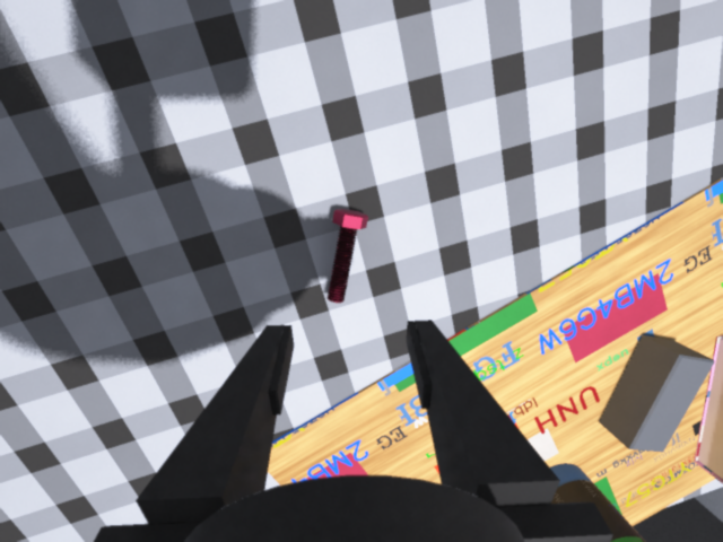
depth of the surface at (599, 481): 284 mm.
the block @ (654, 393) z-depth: 228 mm.
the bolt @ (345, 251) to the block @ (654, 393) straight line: 221 mm.
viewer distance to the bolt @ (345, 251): 182 mm.
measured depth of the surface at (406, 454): 244 mm.
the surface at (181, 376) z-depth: 203 mm.
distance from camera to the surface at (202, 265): 185 mm.
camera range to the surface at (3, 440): 198 mm.
